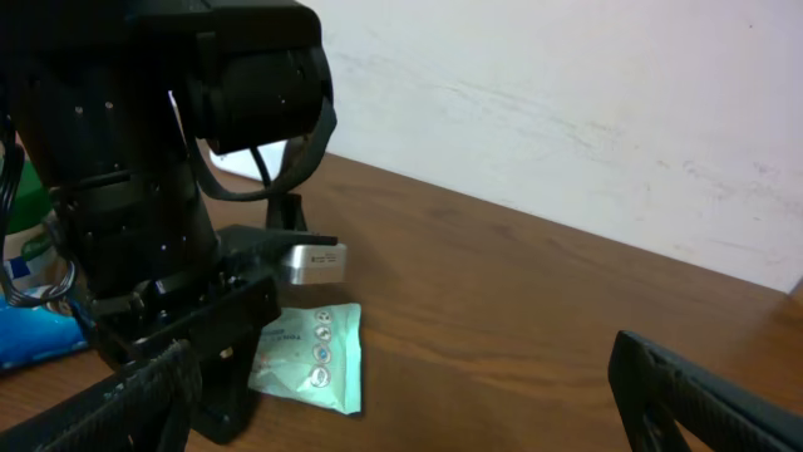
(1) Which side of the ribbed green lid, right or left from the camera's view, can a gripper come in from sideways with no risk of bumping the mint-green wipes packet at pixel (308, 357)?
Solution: left
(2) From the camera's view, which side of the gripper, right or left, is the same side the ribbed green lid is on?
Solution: left
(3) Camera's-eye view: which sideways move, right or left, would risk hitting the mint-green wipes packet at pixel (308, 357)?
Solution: left
